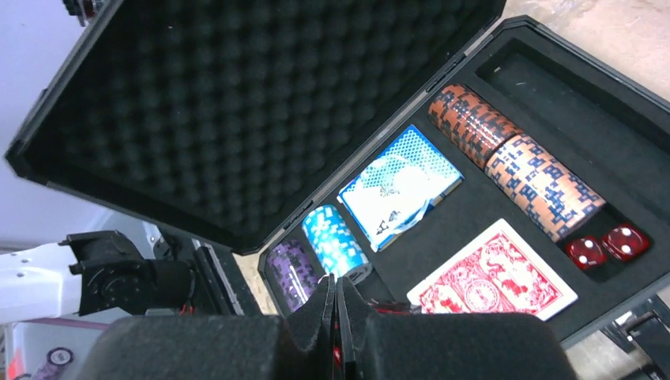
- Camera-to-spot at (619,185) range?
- 230 millimetres, roughly.
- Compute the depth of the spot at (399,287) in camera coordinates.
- I'd estimate 272 millimetres.
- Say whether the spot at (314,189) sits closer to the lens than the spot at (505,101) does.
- No.
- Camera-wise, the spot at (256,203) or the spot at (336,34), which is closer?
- I'd say the spot at (336,34).
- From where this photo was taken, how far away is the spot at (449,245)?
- 258 millimetres.
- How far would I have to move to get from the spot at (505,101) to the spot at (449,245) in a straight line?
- It's about 119 millimetres.
